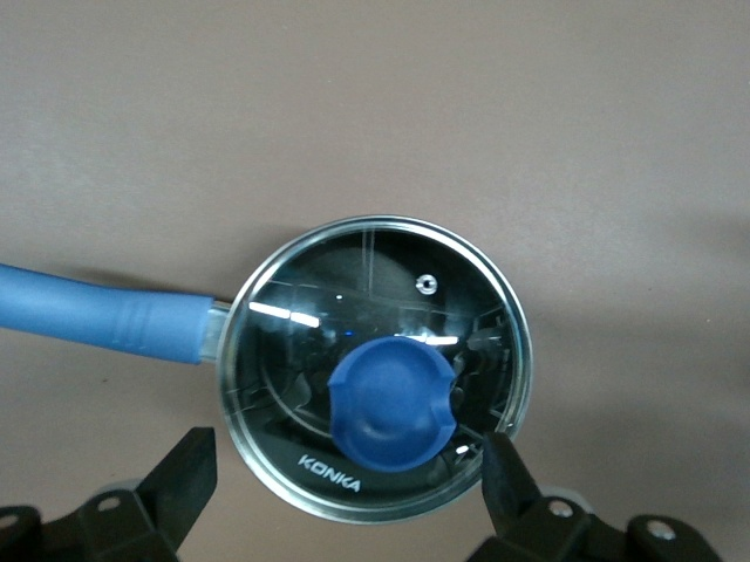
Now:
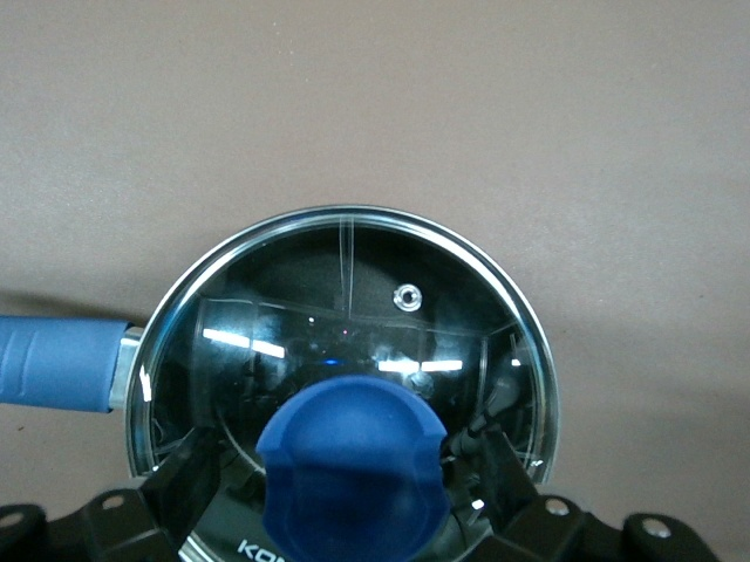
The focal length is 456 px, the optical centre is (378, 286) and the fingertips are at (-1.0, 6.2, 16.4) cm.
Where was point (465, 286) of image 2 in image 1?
[466, 277]
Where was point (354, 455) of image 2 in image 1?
[392, 389]
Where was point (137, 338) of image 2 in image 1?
[223, 310]
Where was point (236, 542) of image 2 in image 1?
[294, 457]
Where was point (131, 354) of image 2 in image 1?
[219, 321]
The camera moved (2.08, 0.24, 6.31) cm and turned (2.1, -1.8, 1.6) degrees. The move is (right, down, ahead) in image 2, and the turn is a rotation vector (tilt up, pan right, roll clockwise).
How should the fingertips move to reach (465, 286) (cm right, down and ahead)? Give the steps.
Match in image 1: (466, 277)
Lens distortion: small
Without the rotation = (466, 277) rotated by (-2.1, 1.8, -1.6) degrees = (481, 291)
Shift in x = 481 − 465 = 16 px
Pixels from centre = 481 − 378 = 103 px
Depth = (focal length × move right − pixels from centre × move ahead) / shift = (456 × 2.08 − 103 × 6.31) / 16 = (948.48 − 649.93) / 16 = 298.55 / 16 = 18.7 cm
Right of the camera = (x − centre x) × depth / focal length = (465 − 378) × 18.7 / 456 = 3.6 cm
Down from the camera = (y − centre y) × depth / focal length = (286 − 286) × 18.7 / 456 = 0.0 cm
From the fingertips = (right, down, depth) − fingertips = (3.6, 0.0, 18.7) − (-1.0, 6.2, 16.4) = (4.6, -6.2, 2.3) cm
Would closing now pinch that exact spot? no
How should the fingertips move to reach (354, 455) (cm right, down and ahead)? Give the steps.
Match in image 1: (392, 389)
Lens distortion: small
Without the rotation = (392, 389) rotated by (-2.1, 1.8, -1.6) degrees = (410, 406)
Shift in x = 410 − 354 = 56 px
Pixels from centre = 410 − 378 = 32 px
Depth = (focal length × move right − pixels from centre × move ahead) / shift = (456 × 2.08 − 32 × 6.31) / 56 = (948.48 − 201.92) / 56 = 746.56 / 56 = 13.3 cm
Right of the camera = (x − centre x) × depth / focal length = (354 − 378) × 13.3 / 456 = -0.7 cm
Down from the camera = (y − centre y) × depth / focal length = (455 − 286) × 13.3 / 456 = 4.9 cm
From the fingertips = (right, down, depth) − fingertips = (-0.7, 4.9, 13.3) − (-1.0, 6.2, 16.4) = (0.3, -1.3, -3.1) cm
Would closing now pinch that exact spot? maybe
